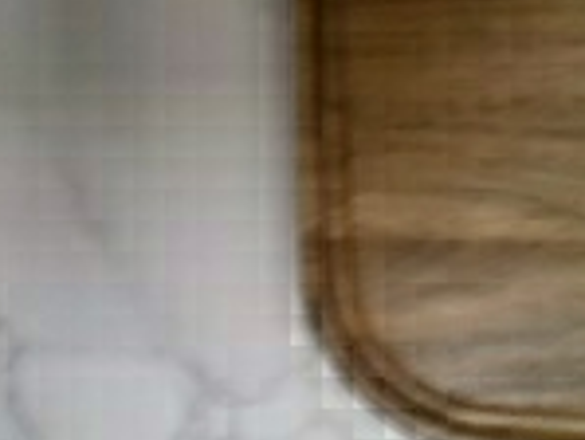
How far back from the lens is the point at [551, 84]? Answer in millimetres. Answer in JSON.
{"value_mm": 361}
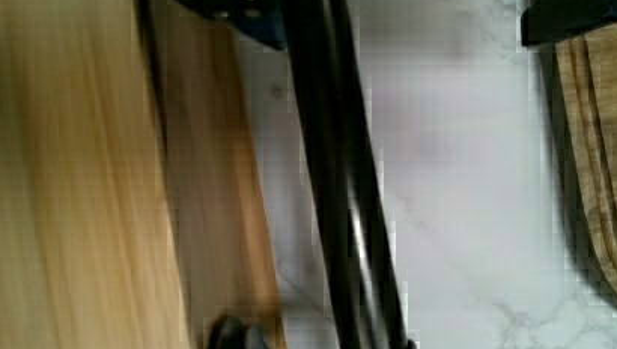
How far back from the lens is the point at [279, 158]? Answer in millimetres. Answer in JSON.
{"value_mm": 234}
